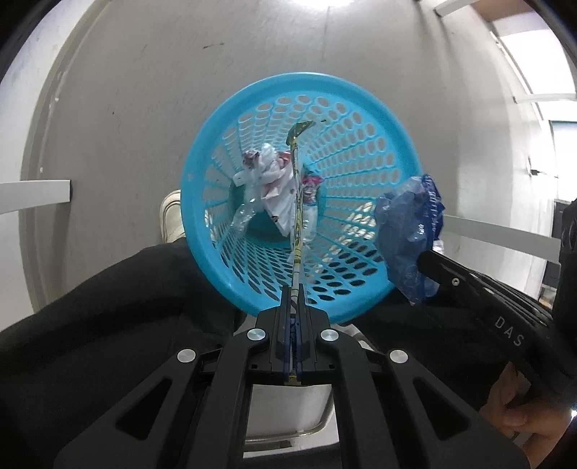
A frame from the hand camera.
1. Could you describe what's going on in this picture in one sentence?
A black gripper is seen from above, near a round perforated basket with crumpled wrappers inside, while a second black device at the right is next to a crumpled piece of plastic.
2. What's the depth of the point seen at <170, 213> in this frame? Tell me briefly.
About 343mm from the camera.
3. distance camera the surface at <248, 215>
Tell me briefly.
It's 360mm away.
4. What's the depth to the surface at <249, 346>? Tell me briefly.
Looks like 74mm.
5. I need to know which of the round blue perforated basket seen at <231, 119> and the crumpled blue plastic bag seen at <411, 224> is farther from the camera. Tell me briefly.
Looks like the round blue perforated basket.
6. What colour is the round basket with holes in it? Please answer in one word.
Blue
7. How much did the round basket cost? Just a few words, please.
Can't tell from the photo.
